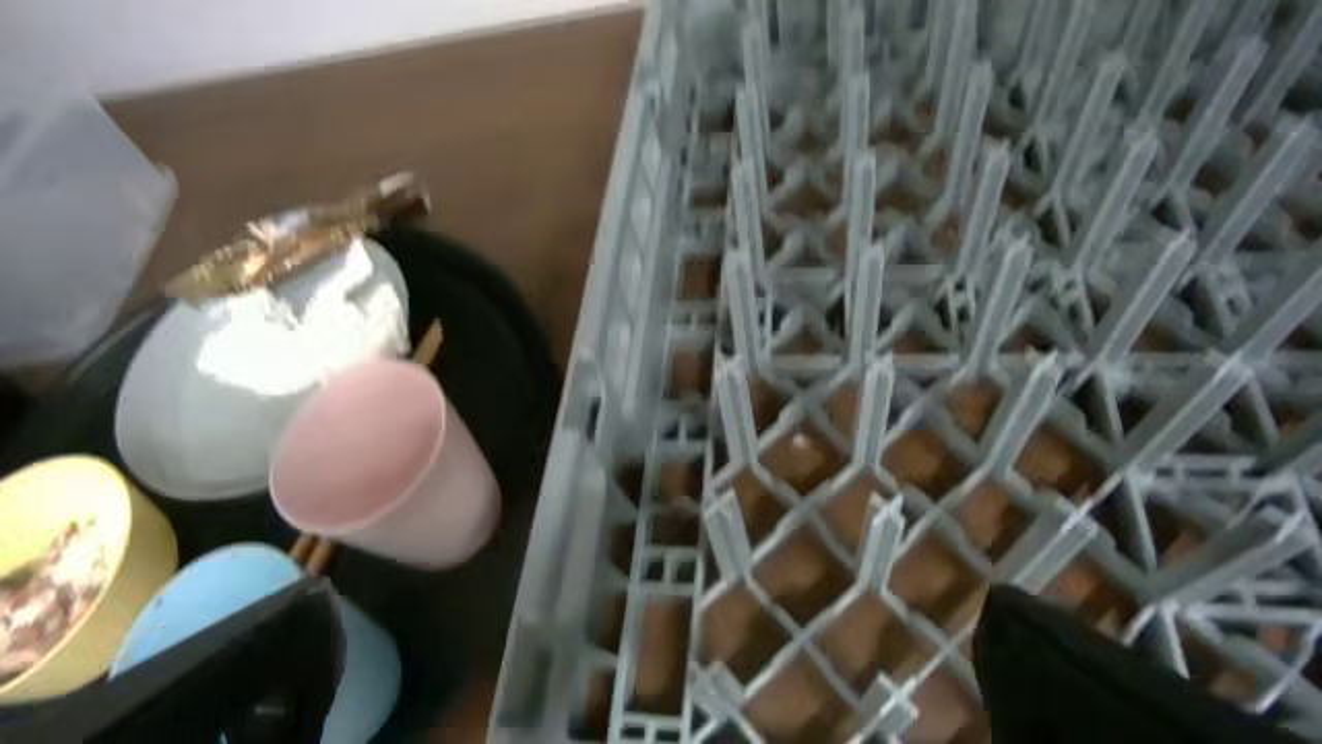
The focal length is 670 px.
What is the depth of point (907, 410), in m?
0.305
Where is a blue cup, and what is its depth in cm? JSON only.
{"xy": [236, 575], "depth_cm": 25.9}
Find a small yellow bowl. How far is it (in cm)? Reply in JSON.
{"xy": [67, 492], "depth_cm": 36.4}
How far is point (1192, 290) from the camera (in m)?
0.320
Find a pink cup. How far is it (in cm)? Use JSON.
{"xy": [383, 482], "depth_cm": 30.8}
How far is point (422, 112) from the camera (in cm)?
56.5
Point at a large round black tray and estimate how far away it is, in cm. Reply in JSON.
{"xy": [443, 610], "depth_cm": 31.9}
